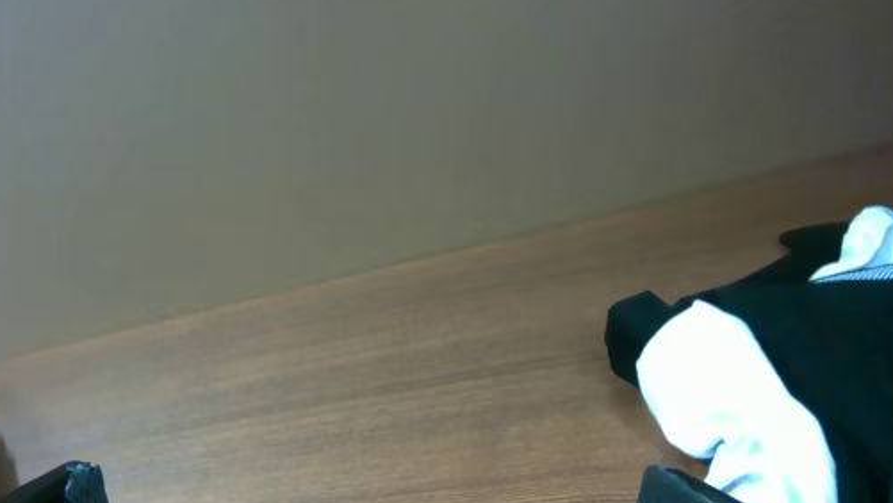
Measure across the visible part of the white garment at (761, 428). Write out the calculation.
True size ~ 5.3 cm
Opposite edges: (709, 468), (798, 402)
Size in pixels = sqrt((798 - 709)**2 + (468 - 402)**2) = 111 px
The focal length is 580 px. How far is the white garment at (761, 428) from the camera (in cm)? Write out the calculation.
Distance from the camera = focal length * true size / size in pixels = 580 * 5.3 / 111 = 27.7 cm
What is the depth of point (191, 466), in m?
0.434
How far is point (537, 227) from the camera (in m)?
0.602
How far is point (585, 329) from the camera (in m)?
0.434
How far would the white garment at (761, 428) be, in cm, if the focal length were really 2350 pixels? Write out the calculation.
Distance from the camera = focal length * true size / size in pixels = 2350 * 5.3 / 111 = 112.2 cm
